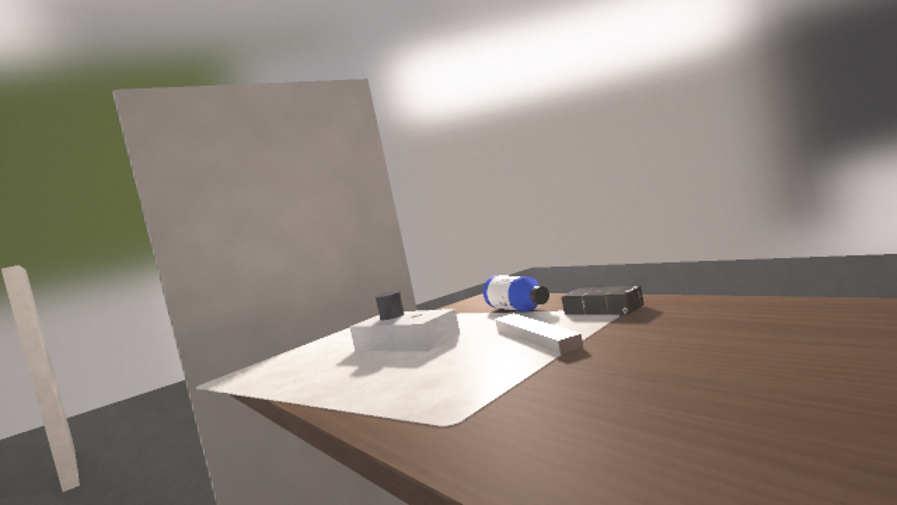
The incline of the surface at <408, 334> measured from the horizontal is 90 degrees.
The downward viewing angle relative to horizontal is 5 degrees.
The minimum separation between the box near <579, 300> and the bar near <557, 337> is 3 in.
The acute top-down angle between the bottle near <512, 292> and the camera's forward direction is 27 degrees.
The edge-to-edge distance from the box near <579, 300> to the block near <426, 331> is 7 in.
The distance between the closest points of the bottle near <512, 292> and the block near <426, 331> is 4 in.
